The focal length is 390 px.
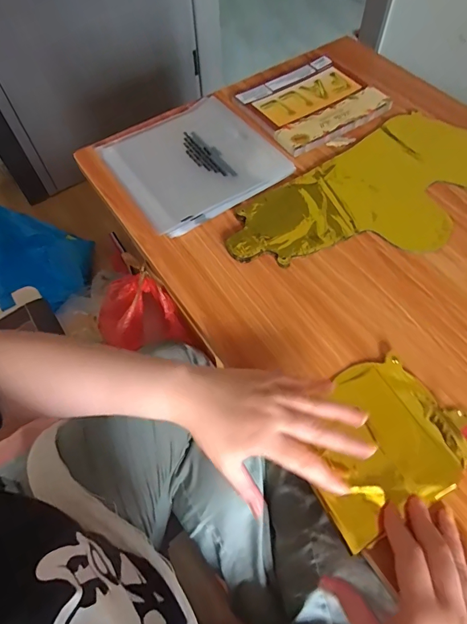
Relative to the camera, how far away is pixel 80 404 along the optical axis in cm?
38.0

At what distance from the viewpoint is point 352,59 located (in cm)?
67.5

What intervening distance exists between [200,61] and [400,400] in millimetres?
1689

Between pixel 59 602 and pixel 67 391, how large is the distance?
0.577 ft

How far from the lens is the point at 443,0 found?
807 mm

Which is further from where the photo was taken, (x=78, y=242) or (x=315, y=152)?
(x=78, y=242)

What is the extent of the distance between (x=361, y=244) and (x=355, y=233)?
0.019m

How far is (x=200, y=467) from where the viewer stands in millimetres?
527

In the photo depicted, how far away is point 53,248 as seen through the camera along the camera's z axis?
1.344 m

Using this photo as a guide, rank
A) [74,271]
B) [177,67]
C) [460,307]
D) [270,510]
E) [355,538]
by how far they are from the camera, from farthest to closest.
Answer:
[177,67]
[74,271]
[270,510]
[460,307]
[355,538]

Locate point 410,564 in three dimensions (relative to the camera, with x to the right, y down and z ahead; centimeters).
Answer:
(12.9, 18.4, 28.3)

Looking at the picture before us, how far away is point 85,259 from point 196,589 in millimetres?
1095

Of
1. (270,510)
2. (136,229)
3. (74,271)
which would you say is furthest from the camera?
(74,271)

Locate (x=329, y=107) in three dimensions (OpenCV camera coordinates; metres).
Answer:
(0.149, -0.316, 0.602)

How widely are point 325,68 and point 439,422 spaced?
1.896 feet

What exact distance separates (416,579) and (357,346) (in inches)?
8.11

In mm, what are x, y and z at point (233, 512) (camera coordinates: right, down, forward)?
(0, 269, 522)

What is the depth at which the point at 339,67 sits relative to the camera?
655mm

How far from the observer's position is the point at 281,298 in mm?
446

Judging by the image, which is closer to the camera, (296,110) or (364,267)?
(364,267)

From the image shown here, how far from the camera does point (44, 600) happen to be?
0.233 metres

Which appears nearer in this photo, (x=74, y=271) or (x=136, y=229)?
(x=136, y=229)

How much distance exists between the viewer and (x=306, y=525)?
1.666 ft
